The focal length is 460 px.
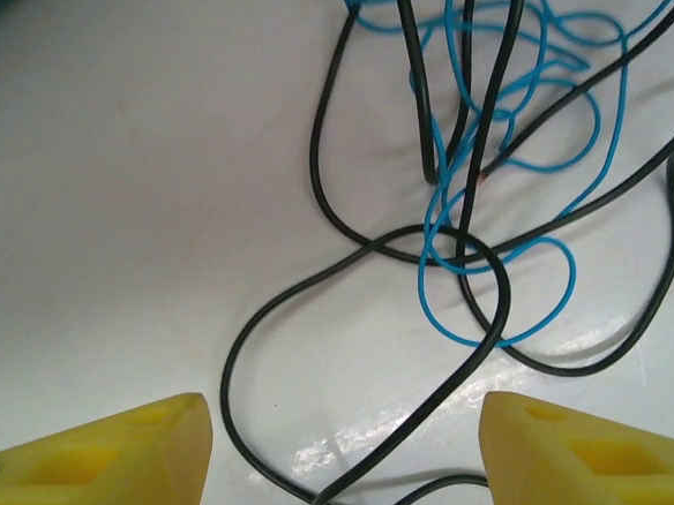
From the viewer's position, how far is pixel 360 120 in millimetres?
157

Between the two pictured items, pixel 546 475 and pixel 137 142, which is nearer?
pixel 546 475

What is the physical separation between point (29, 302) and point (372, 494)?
14.1 centimetres

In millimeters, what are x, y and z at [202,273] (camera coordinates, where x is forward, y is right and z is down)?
(160, -47, 8)

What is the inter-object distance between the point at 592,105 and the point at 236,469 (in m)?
0.184

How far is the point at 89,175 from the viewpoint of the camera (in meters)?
0.156

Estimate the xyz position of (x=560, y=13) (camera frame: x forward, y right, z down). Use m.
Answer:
(0.156, 0.078, -0.084)

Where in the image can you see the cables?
(473, 180)

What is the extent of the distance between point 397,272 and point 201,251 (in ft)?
0.228

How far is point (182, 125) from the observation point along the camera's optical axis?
6.12 inches

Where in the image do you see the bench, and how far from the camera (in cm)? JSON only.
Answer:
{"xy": [107, 201], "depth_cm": 15.7}

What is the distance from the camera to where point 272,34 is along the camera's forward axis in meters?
0.154

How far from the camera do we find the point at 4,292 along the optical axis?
158 mm

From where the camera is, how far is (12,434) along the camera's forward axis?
0.531 ft

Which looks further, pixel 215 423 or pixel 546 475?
pixel 215 423

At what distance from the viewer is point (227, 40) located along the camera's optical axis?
0.504 feet

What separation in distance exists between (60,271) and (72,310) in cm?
1.4

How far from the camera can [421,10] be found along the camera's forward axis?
0.508 feet

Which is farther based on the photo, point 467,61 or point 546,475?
point 467,61
